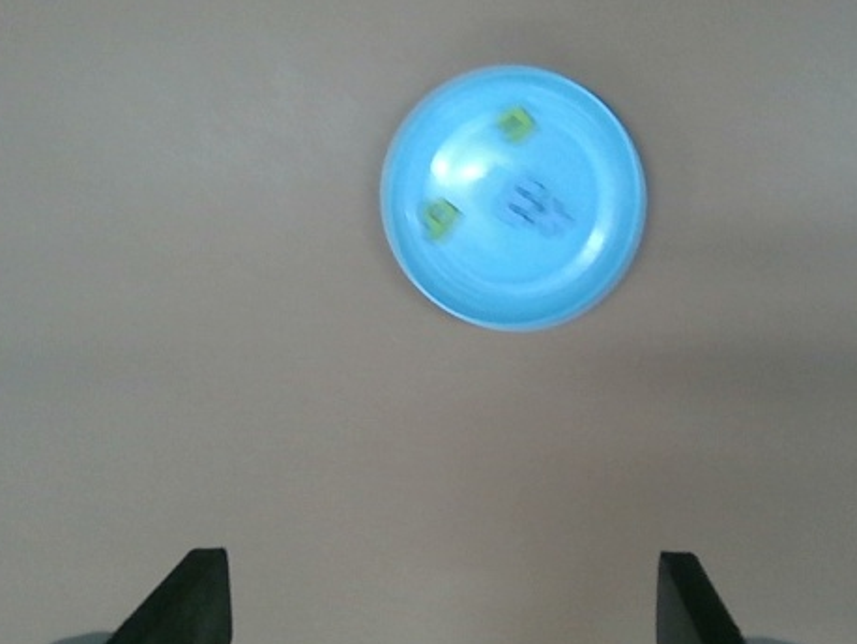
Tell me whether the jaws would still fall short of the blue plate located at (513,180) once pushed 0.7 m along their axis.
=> no
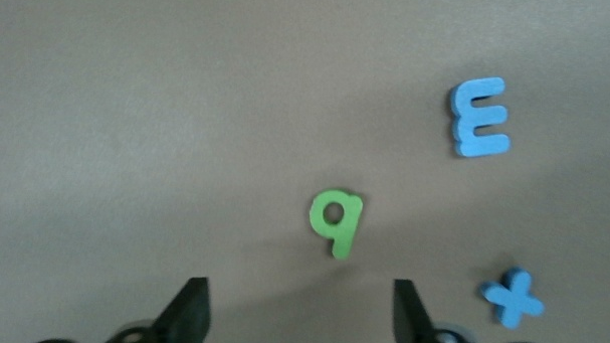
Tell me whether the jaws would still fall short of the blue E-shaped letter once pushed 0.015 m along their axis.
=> yes
